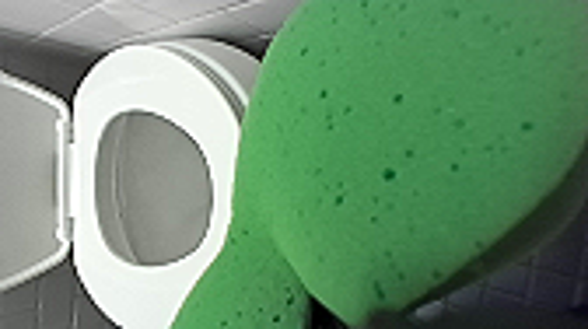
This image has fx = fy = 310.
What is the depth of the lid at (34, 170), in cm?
50.8
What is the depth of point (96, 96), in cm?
46.1
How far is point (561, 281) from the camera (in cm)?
42.9
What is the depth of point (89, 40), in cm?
51.7
